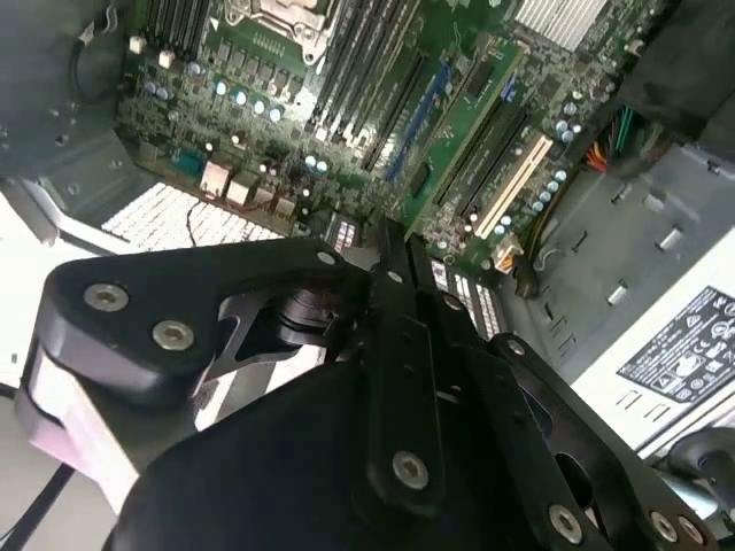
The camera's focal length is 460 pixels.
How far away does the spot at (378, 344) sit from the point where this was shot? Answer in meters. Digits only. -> 0.089
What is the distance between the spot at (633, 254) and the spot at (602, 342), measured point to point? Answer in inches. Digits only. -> 2.0
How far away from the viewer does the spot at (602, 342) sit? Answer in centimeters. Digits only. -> 24.3
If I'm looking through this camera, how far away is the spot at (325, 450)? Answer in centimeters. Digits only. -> 7.0
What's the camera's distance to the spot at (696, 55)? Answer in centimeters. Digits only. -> 22.5
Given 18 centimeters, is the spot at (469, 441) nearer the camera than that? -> Yes
